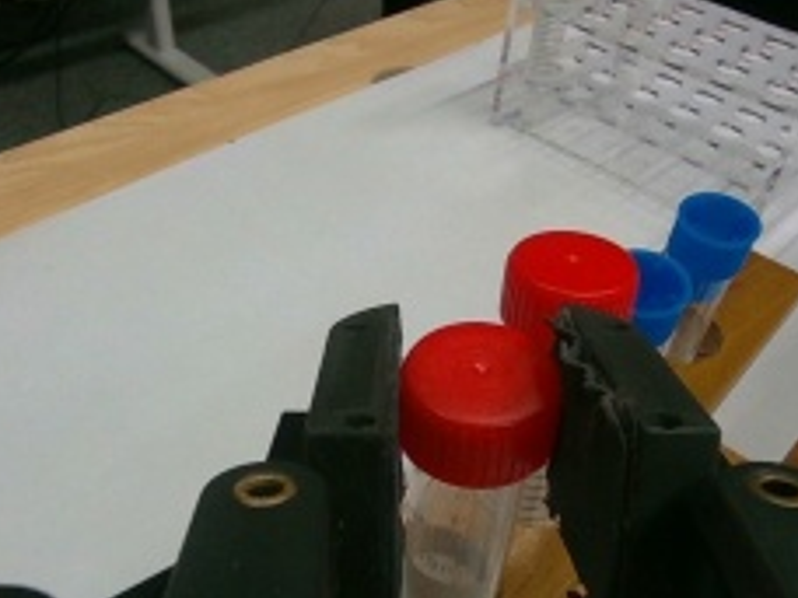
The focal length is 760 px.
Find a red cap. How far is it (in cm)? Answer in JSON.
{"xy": [481, 386], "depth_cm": 9.2}
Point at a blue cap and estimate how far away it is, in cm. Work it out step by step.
Location: (719, 225)
Opposite edges: (676, 220), (745, 255)
Size in the image = √((745 - 676)² + (255 - 220)²) = 77 px
True size ≈ 1.5 cm
Depth = focal length × true size / size in the image = 760 × 1.5 / 77 = 14.8 cm
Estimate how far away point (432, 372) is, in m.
0.093
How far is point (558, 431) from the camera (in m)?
0.094
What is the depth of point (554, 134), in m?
0.404
